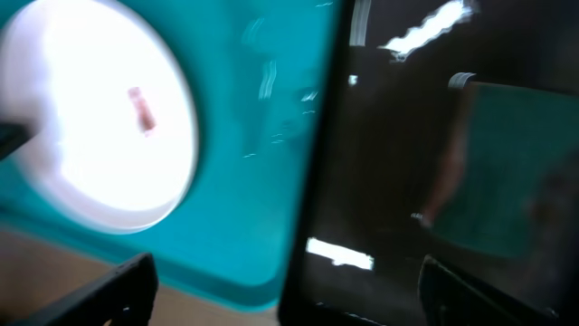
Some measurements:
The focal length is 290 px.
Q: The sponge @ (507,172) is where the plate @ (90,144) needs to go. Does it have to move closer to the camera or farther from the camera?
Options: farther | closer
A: closer
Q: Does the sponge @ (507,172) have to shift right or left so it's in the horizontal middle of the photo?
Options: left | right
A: left
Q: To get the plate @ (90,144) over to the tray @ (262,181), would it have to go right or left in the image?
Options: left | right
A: right
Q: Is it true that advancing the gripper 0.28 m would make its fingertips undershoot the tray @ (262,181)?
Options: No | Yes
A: No
